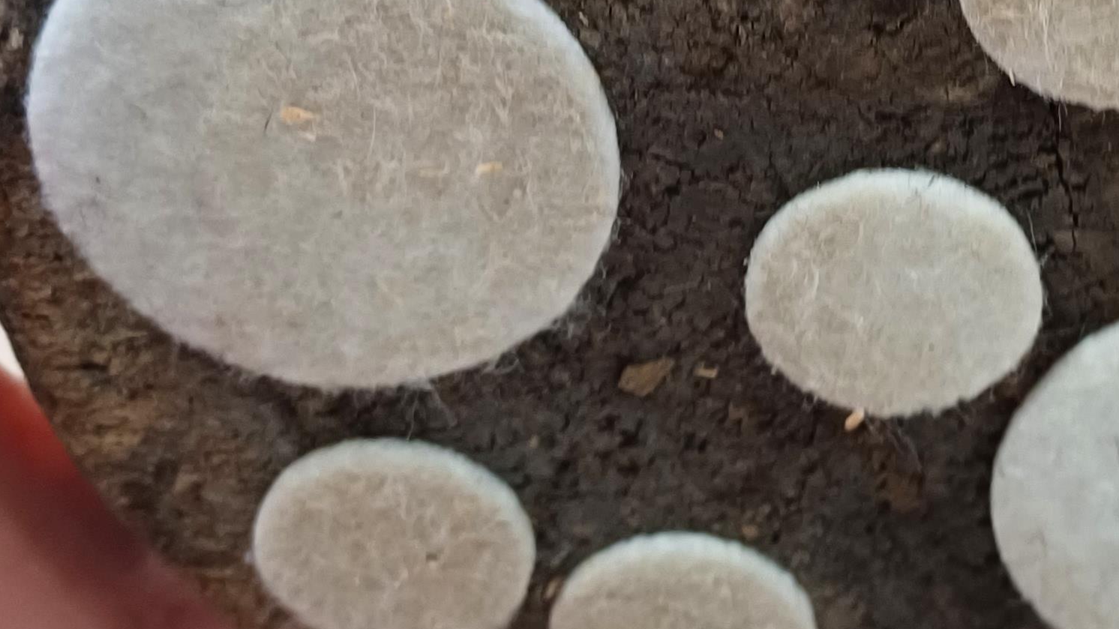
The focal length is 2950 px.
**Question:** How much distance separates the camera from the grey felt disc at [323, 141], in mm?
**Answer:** Depth: 217 millimeters.

